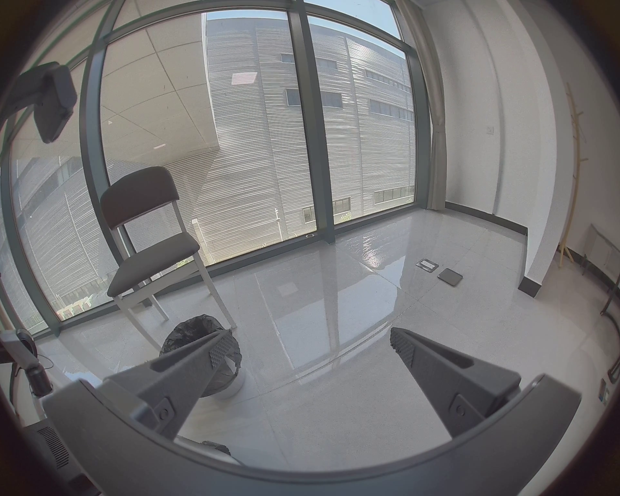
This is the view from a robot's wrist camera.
please estimate depth for the spot at (x=406, y=233)
About 52.7 inches
Find the distance between the spot at (x=406, y=233) and the spot at (x=286, y=363).
About 53.1 inches
the depth at the spot at (x=243, y=236)?
About 46.8 inches
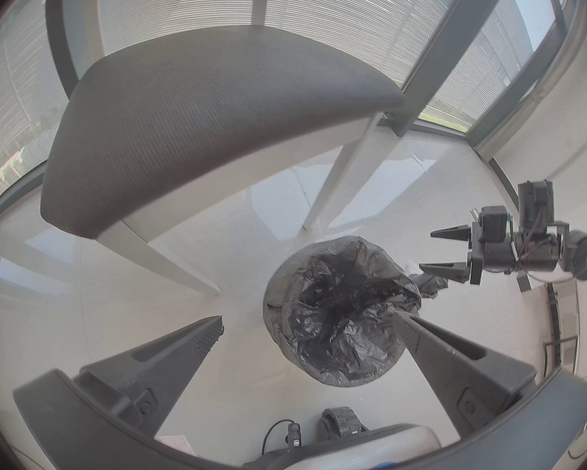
please estimate depth for the spot at (x=249, y=316)
About 17.4 inches
Find the distance between the spot at (x=247, y=317) and the spot at (x=289, y=159).
About 16.0 inches
the depth at the spot at (x=161, y=175)?
About 3.0 inches
